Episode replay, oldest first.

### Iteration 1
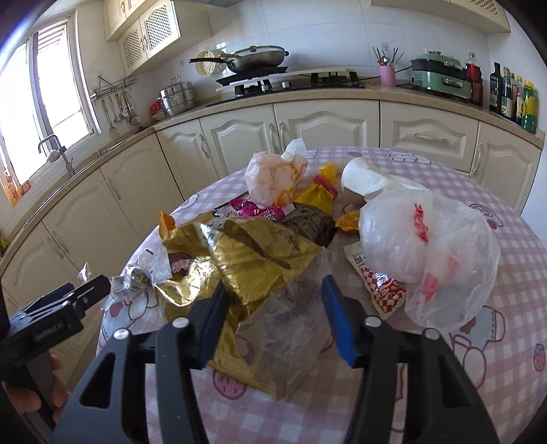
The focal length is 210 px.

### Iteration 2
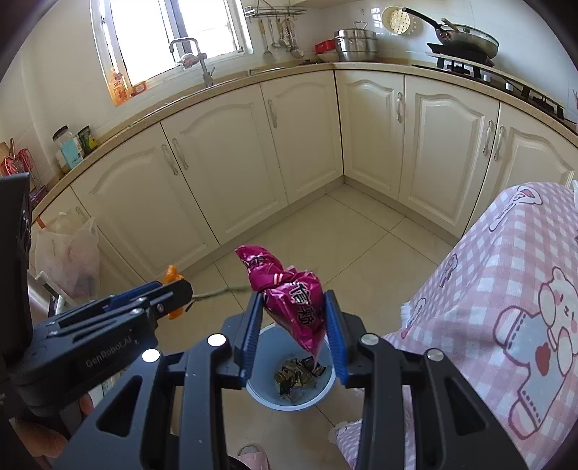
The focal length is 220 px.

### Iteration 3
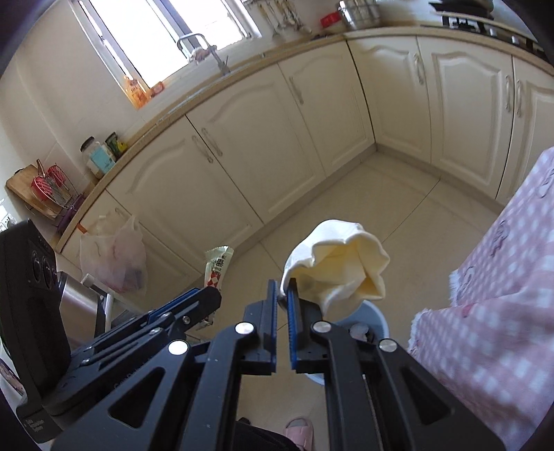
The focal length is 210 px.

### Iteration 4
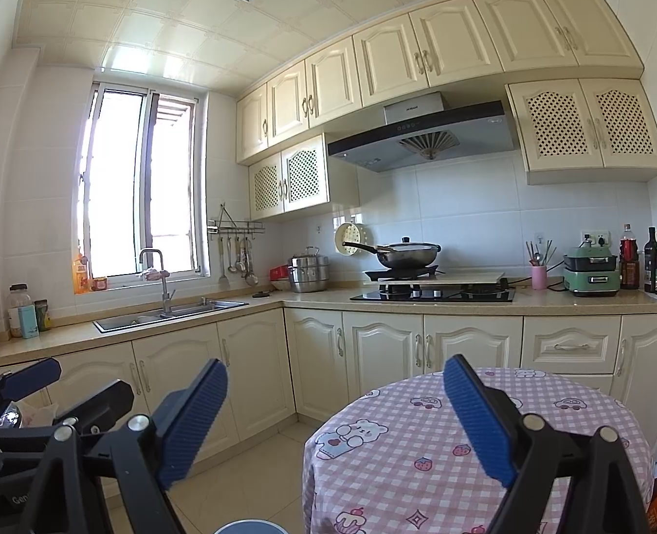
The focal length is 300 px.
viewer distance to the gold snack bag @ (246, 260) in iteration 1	11.1cm.
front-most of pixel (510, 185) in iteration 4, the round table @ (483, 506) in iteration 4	The round table @ (483, 506) in iteration 4.
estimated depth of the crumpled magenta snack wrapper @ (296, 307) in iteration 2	11.0cm.
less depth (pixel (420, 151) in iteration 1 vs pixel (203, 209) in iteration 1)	Pixel (203, 209) in iteration 1.
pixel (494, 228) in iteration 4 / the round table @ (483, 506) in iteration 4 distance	149.9cm.
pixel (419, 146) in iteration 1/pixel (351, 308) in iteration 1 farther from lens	Pixel (419, 146) in iteration 1.
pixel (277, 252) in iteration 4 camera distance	238.0cm.
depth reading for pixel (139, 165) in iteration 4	161.3cm.
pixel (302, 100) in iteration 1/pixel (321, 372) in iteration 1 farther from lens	Pixel (302, 100) in iteration 1.
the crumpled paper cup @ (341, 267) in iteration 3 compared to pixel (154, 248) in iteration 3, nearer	The crumpled paper cup @ (341, 267) in iteration 3.
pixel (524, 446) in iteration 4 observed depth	6.4cm.
